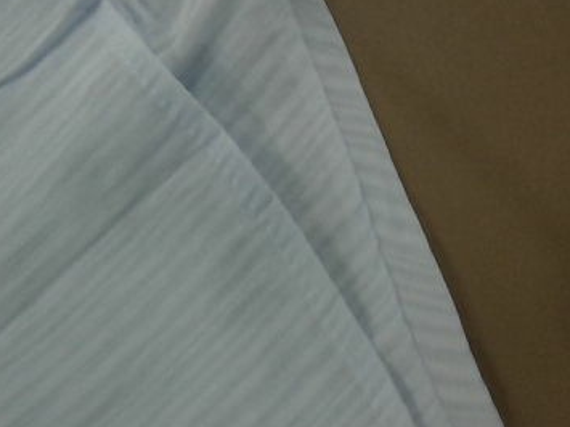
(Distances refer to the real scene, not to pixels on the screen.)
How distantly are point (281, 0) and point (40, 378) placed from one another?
0.117 metres

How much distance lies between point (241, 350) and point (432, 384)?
4.7 centimetres

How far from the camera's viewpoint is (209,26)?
19.3 centimetres

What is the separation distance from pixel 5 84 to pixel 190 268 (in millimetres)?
72

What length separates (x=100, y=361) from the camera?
192 mm

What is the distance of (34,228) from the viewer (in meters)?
0.193

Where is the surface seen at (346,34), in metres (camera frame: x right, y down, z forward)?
(0.016, -0.047, 0.193)

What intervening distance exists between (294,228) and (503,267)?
5.2 cm

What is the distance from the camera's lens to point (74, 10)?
19.6 cm

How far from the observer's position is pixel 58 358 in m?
0.192

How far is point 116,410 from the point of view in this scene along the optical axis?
0.191 m

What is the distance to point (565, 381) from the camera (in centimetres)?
18.7

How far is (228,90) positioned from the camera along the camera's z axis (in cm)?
19.3

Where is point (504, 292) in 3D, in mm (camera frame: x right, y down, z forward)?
(53, 19, 189)

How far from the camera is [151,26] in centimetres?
19.4

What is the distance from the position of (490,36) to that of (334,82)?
0.041 meters

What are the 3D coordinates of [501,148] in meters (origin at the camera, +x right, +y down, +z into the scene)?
(0.054, -0.016, 0.190)

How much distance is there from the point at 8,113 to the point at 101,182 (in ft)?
0.108
